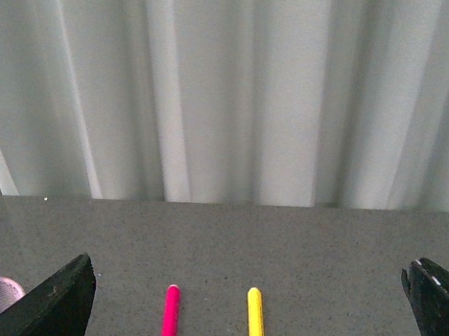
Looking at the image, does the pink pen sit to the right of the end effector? no
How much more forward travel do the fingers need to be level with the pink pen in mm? about 255 millimeters
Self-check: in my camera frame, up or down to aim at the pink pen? down
